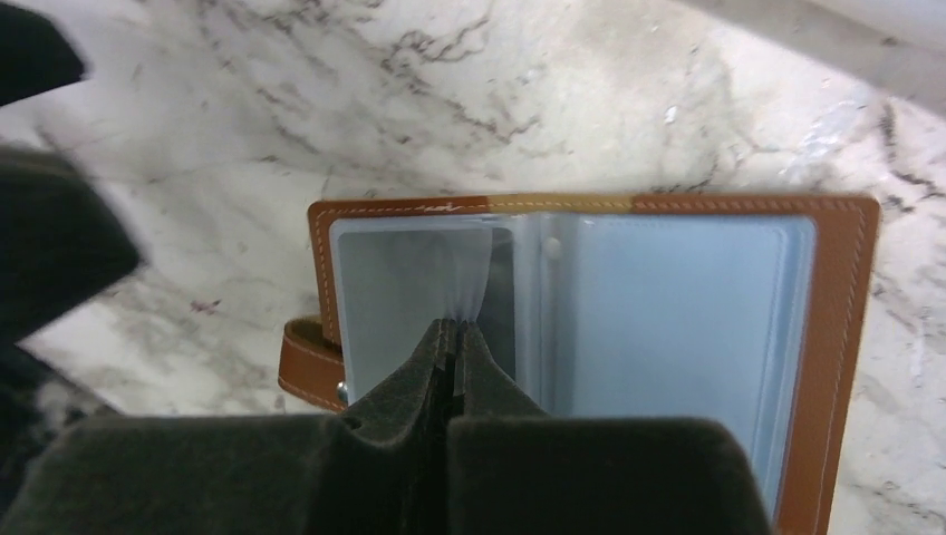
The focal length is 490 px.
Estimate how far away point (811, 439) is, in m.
0.142
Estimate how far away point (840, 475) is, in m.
0.148
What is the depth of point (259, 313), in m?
0.186
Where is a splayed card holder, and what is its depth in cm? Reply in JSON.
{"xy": [662, 305], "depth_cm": 14.4}
